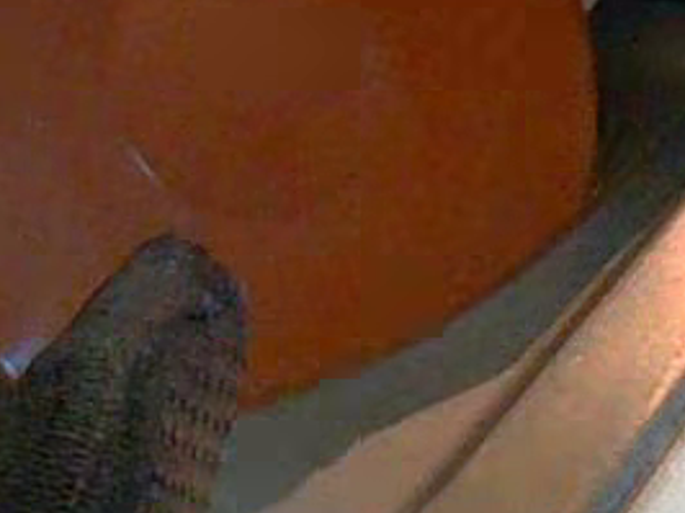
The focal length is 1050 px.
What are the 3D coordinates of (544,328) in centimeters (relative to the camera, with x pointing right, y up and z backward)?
(3.1, -1.1, -15.9)

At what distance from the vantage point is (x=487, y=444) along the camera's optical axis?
14.5cm

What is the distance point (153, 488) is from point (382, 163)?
6.19 inches

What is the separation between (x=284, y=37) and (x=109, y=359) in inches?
6.40

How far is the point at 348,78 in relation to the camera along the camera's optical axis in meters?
0.229

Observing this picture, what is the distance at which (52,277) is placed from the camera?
0.242 meters

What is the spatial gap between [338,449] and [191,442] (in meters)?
0.066

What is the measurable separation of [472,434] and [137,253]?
2.65 inches

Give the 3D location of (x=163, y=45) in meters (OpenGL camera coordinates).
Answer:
(-0.040, 0.047, -0.233)

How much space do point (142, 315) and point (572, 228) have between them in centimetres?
10.9

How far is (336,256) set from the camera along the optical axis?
224 millimetres

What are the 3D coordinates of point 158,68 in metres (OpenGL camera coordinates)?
(-0.042, 0.042, -0.235)

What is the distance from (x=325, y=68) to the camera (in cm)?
23.0

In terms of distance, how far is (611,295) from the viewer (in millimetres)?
163

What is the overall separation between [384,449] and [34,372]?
7.9 centimetres

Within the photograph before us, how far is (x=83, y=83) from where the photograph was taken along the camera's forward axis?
23.9cm

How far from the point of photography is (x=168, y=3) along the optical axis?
22.9cm

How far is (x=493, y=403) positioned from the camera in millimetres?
150
